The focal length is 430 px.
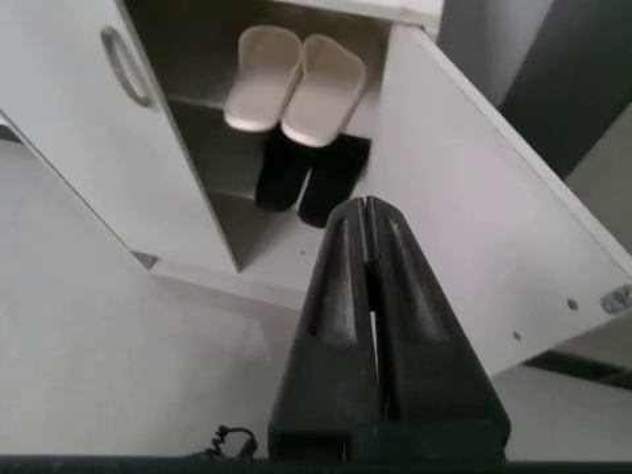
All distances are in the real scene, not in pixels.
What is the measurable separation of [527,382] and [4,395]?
126.7cm

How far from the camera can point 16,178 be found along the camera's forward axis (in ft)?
4.236

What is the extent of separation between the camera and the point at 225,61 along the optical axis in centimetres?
65.9

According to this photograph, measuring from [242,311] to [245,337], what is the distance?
0.225 ft

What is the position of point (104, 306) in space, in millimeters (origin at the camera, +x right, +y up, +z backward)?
(-547, -179, -1138)

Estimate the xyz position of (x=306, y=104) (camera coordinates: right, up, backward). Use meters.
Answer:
(-0.013, 0.172, -0.560)

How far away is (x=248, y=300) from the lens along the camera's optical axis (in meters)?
1.135

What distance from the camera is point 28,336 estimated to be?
3.718 feet

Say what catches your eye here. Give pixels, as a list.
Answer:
- thin black cable (228, 441)

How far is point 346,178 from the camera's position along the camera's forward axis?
761mm

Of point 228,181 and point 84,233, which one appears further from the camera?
point 84,233

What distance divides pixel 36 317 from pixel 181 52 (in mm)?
856

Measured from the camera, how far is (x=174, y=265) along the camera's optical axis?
1.155 metres

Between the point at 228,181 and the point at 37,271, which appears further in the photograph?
the point at 37,271

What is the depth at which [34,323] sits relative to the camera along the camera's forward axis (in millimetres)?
1139

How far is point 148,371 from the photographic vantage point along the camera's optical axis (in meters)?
1.093

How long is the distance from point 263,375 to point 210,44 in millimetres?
759
